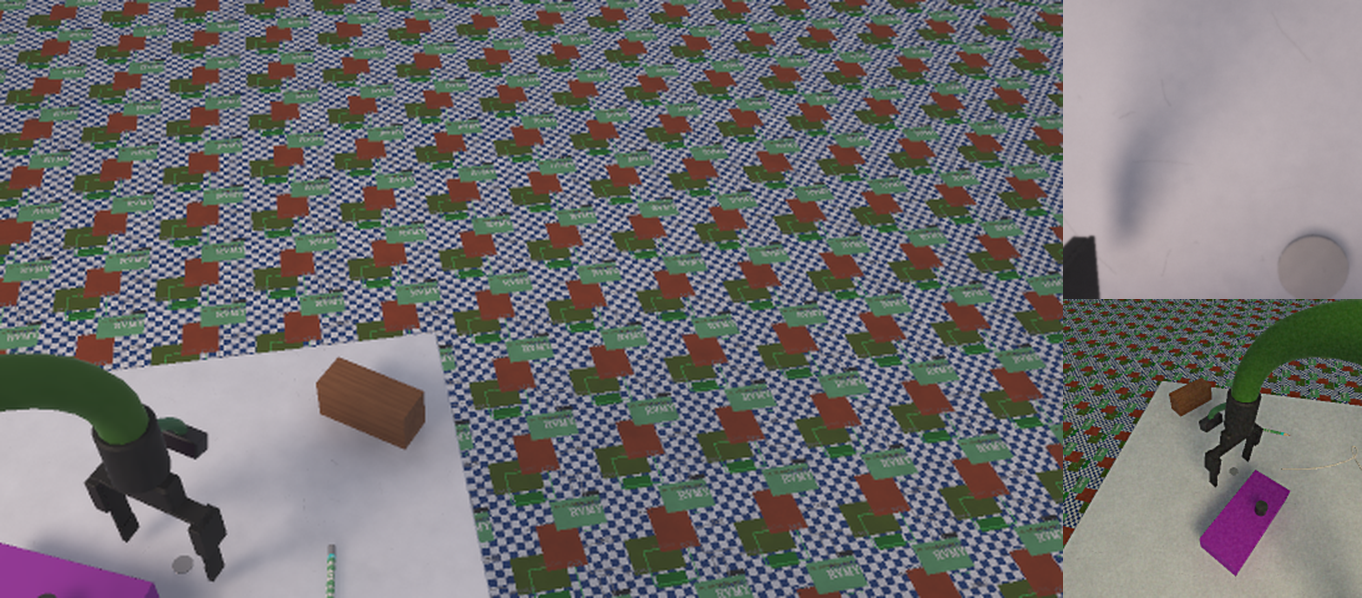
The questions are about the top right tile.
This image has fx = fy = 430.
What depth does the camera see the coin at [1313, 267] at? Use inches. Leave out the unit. 5.4
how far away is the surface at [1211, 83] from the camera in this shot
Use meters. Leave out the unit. 0.133
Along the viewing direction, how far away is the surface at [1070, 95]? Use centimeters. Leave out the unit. 13.9
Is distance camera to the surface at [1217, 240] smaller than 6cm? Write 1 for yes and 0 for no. 0
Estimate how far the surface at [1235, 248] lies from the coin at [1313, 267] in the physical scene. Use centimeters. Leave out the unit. 2.6
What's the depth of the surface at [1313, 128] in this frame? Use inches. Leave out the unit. 5.2
